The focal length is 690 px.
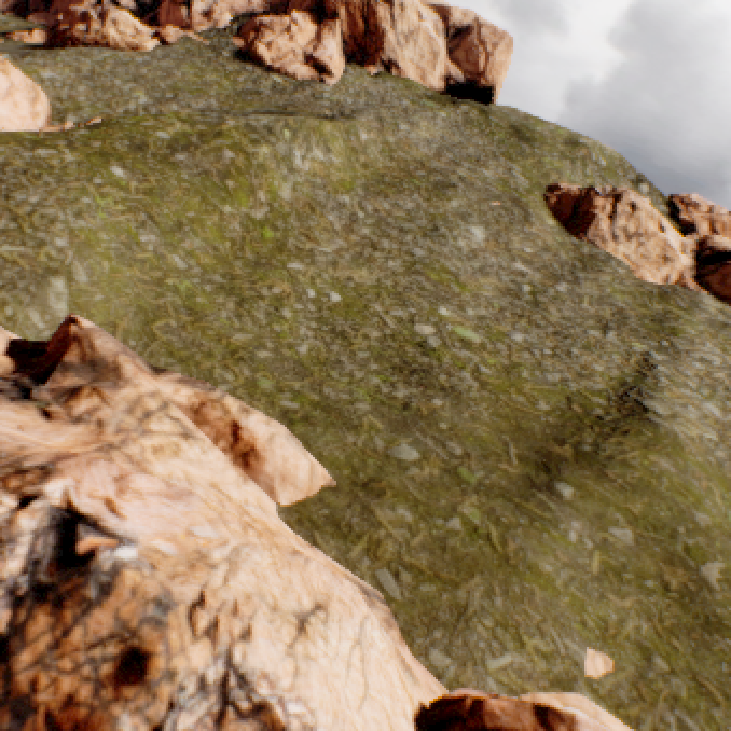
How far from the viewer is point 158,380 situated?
25146 mm

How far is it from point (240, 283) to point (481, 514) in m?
19.5

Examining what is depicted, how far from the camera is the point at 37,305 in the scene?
28.0m

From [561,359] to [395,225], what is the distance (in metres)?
17.6

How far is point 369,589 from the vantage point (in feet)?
68.2

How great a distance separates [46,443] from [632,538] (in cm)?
2111

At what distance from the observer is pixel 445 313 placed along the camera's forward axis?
42941mm

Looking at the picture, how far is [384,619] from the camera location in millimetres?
19823

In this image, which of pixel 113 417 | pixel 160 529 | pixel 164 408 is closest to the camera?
pixel 160 529

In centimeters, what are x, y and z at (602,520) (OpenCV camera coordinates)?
(918, 593, 2755)

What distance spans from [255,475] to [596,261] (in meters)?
43.7

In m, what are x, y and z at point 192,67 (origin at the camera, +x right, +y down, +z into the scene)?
(-18.84, -32.62, 72.80)

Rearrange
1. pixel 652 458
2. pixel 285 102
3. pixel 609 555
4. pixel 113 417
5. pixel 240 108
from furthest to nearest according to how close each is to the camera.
pixel 285 102
pixel 240 108
pixel 652 458
pixel 609 555
pixel 113 417

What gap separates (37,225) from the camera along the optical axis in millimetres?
31405

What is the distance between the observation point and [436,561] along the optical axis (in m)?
22.9

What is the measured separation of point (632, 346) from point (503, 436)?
17.6 metres

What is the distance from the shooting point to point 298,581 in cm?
1386

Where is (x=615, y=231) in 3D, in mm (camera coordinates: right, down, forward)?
(22956, -12510, 63666)

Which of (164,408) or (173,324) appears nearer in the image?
(164,408)

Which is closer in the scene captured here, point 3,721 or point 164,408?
point 3,721

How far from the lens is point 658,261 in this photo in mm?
61168

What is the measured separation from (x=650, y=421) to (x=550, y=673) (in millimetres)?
18488

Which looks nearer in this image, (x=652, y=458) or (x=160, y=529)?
(x=160, y=529)
